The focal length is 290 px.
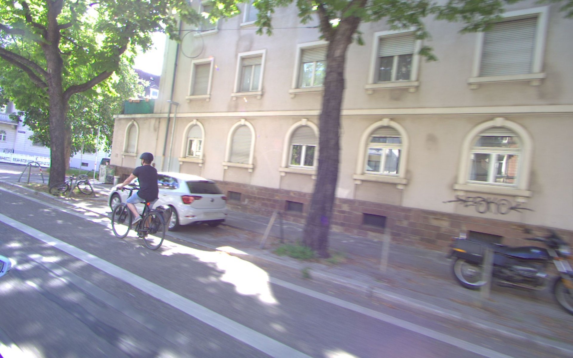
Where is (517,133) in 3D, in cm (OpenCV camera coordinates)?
(616, -139, 790)

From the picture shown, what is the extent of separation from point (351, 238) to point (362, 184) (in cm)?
186

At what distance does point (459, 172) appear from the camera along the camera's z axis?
854cm

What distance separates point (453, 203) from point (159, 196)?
7.86 metres

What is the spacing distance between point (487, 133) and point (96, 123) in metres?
29.1

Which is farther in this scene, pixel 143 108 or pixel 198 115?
pixel 143 108

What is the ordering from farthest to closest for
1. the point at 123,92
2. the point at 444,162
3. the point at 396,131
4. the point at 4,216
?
1. the point at 123,92
2. the point at 396,131
3. the point at 444,162
4. the point at 4,216

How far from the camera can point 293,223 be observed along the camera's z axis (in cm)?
1121

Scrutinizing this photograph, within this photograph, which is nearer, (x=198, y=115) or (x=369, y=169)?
(x=369, y=169)

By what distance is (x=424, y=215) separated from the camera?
891 centimetres

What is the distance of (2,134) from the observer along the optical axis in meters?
36.5

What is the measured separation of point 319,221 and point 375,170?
16.9ft

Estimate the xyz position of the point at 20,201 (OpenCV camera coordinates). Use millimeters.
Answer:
(-8477, 455, 9321)

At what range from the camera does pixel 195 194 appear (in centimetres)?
767

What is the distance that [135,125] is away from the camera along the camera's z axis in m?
17.0

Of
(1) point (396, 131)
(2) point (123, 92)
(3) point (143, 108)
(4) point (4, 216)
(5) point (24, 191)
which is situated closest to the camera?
(4) point (4, 216)

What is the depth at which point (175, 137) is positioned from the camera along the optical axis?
15138mm

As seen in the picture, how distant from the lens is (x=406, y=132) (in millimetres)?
9339

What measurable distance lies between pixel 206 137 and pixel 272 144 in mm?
3869

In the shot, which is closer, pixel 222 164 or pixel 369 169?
pixel 369 169

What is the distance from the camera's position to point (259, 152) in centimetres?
1231

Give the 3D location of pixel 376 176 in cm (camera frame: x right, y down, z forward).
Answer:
(300, -35, 996)

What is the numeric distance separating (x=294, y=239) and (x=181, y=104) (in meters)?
10.4
